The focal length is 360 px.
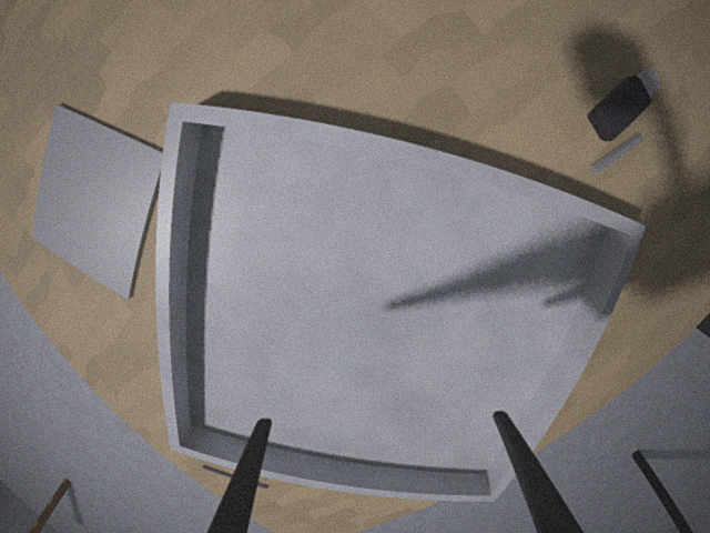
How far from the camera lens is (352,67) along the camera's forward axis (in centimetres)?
14.8

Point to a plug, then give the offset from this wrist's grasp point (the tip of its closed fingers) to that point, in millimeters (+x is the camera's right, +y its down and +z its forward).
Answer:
(624, 104), offset (127, -140, 12)

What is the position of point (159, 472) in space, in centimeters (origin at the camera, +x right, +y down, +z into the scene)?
(-100.5, 105.6, 144.6)

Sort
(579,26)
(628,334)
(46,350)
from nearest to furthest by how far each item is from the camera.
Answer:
(579,26)
(628,334)
(46,350)

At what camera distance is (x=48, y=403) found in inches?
53.02

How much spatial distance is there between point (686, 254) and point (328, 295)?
24.3 cm

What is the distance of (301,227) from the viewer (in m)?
0.172

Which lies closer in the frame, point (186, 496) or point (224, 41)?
point (224, 41)

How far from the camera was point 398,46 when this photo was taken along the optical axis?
0.473ft

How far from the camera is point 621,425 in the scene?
1.297 meters

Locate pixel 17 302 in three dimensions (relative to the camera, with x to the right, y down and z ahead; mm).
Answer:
(-1563, 167, 1138)

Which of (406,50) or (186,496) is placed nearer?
(406,50)

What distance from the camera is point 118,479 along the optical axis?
59.81 inches

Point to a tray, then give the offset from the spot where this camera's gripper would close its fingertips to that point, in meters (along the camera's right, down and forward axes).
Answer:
(369, 303), offset (-0.003, -0.038, 0.061)

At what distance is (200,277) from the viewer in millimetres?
182

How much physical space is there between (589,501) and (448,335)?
2367mm

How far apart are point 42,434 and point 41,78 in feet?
8.135

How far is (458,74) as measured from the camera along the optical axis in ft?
0.485

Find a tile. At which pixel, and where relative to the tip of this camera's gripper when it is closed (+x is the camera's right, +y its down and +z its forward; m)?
(95, 198), offset (-0.159, -0.096, 0.043)

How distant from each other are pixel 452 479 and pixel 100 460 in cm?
217.2
